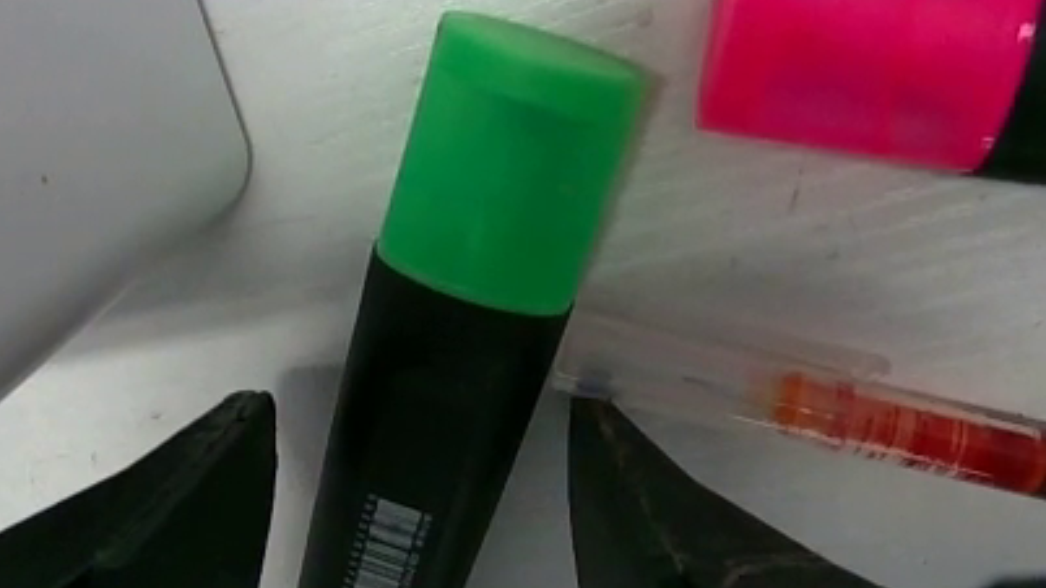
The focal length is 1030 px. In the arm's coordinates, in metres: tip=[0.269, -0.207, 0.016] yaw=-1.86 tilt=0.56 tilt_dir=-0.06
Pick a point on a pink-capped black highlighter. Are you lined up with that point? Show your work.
Pink-capped black highlighter: pixel (1042, 58)
Where the gripper would land: (417, 418)
Offset right in the picture ≈ 0.070 m
Offset up in the picture ≈ 0.054 m
Picture right, in the arm's axes = (cos(yaw), sin(yaw)) = (cos(-1.86), sin(-1.86)) = (-0.285, -0.958)
Picture up, in the arm's axes = (-sin(yaw), cos(yaw)) = (0.958, -0.285)
Move = offset right × picture right + offset up × picture up = 0.070 × (-0.285, -0.958) + 0.054 × (0.958, -0.285) = (0.032, -0.082) m
Goal = tip + move = (0.269, -0.207) + (0.032, -0.082) = (0.301, -0.289) m
Distance to move = √(0.032² + (-0.082)²) = 0.088 m
Lined up (within 0.02 m)? 0.088 ≥ 0.02, so no
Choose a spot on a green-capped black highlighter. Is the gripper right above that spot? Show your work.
Green-capped black highlighter: pixel (529, 113)
Where the gripper would land: (417, 418)
Offset right in the picture ≈ 0.017 m
Offset up in the picture ≈ 0.048 m
Picture right, in the arm's axes = (cos(yaw), sin(yaw)) = (cos(-1.86), sin(-1.86)) = (-0.285, -0.958)
Picture up, in the arm's axes = (-sin(yaw), cos(yaw)) = (0.958, -0.285)
Move = offset right × picture right + offset up × picture up = 0.017 × (-0.285, -0.958) + 0.048 × (0.958, -0.285) = (0.041, -0.030) m
Goal = tip + move = (0.269, -0.207) + (0.041, -0.030) = (0.310, -0.237) m
Distance to move = √(0.041² + (-0.030)²) = 0.051 m
Lined up (within 0.02 m)? 0.051 ≥ 0.02, so no
